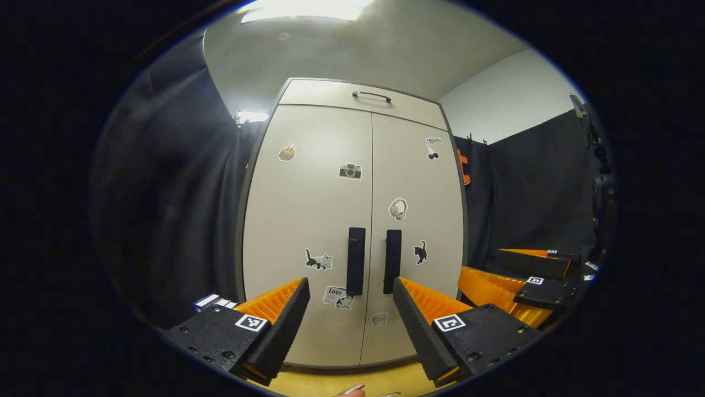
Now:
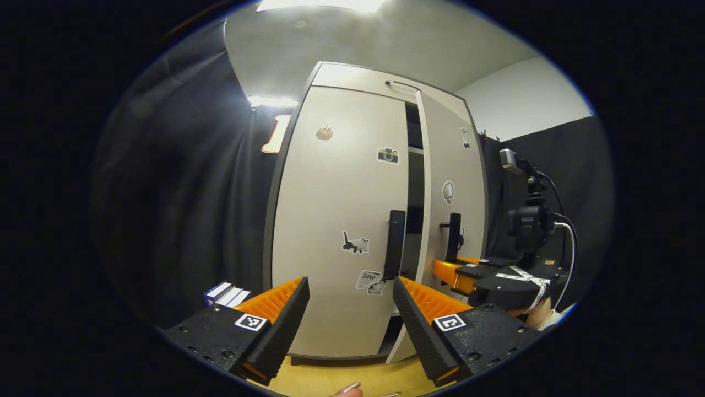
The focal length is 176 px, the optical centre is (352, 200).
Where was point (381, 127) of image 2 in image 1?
[344, 142]
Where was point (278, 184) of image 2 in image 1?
[245, 205]
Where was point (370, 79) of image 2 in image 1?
[338, 92]
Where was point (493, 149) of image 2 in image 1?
[480, 153]
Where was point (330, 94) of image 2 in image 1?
[296, 112]
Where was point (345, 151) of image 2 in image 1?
[306, 169]
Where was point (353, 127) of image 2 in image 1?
[316, 144]
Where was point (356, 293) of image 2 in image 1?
[324, 307]
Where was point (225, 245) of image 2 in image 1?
[215, 259]
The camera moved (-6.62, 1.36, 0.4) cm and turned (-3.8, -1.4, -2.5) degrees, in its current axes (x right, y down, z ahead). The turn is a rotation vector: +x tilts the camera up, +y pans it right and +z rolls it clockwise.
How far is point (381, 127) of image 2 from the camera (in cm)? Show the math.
Same point in image 1: (344, 142)
Lens distortion: too large to triangulate
Depth by eye ≈ 35.9 cm
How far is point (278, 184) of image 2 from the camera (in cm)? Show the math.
Same point in image 1: (245, 205)
Lens distortion: too large to triangulate
Depth by eye ≈ 29.9 cm
